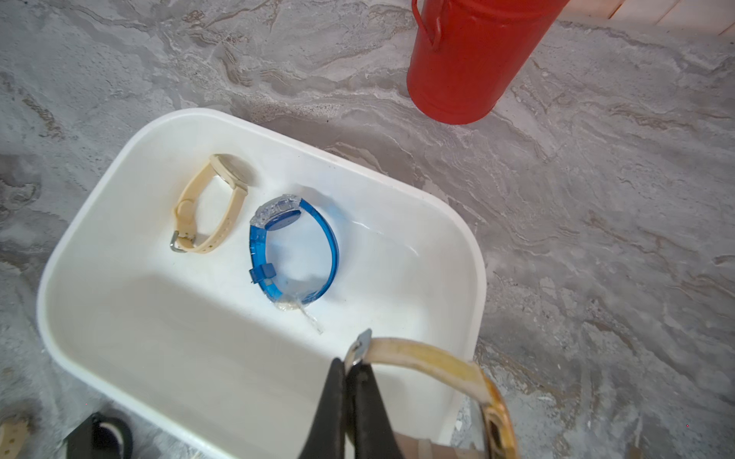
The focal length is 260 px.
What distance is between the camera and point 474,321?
14.2 cm

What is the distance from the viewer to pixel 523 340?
0.200m

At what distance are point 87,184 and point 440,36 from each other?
336 mm

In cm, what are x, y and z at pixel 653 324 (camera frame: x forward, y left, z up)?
(20.1, -23.6, -7.2)

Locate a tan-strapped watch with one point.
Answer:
(420,354)

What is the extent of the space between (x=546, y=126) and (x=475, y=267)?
7.42 inches

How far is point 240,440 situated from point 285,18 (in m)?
0.363

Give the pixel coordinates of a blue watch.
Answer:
(294, 246)

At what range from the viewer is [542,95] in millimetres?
256

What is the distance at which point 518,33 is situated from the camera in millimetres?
165

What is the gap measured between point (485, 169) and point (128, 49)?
402 mm

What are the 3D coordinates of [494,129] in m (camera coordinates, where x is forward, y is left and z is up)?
(0.247, -0.137, 0.087)

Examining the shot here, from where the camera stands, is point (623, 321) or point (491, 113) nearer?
point (623, 321)

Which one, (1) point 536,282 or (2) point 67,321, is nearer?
(2) point 67,321

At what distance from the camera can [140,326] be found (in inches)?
7.20

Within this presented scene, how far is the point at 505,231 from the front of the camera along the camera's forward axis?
222mm

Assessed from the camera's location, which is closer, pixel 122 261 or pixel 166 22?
pixel 122 261

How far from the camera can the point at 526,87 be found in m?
0.259

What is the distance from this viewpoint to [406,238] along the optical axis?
0.680 ft

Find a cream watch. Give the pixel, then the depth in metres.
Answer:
(211, 203), 0.225 metres
